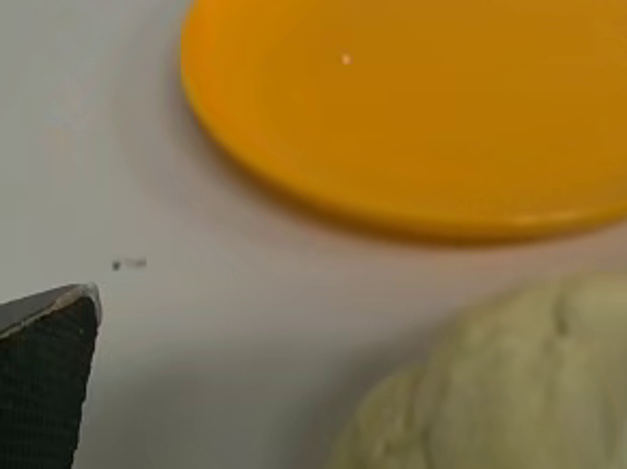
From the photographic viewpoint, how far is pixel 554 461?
11.7 centimetres

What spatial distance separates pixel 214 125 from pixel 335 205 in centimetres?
4.9

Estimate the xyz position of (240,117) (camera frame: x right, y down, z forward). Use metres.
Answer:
(-0.023, -0.036, 0.265)

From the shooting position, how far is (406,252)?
22.9 cm

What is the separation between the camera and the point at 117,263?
0.780 feet

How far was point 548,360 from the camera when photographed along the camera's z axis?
128 mm

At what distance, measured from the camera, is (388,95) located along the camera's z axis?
0.276 metres

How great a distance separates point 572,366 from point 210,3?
0.706 ft

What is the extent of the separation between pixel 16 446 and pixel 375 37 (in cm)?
24.6

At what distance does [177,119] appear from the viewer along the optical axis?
0.281 m

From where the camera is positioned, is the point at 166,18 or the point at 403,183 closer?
the point at 403,183

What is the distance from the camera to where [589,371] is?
0.125 metres

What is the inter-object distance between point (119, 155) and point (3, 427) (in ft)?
0.670

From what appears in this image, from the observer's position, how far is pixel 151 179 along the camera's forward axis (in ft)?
0.855

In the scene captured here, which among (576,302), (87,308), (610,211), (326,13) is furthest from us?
(326,13)

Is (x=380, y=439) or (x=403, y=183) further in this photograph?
(x=403, y=183)

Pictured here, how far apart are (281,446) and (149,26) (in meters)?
0.196

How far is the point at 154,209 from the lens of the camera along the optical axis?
251 millimetres

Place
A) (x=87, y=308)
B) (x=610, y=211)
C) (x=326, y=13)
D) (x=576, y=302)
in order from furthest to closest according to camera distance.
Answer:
(x=326, y=13) → (x=610, y=211) → (x=576, y=302) → (x=87, y=308)

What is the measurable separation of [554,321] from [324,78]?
168mm

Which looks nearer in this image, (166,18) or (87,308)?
(87,308)

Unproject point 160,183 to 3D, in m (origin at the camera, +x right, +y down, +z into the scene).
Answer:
(-0.046, -0.015, 0.259)

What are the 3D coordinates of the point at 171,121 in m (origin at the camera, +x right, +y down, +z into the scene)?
(-0.047, -0.037, 0.280)
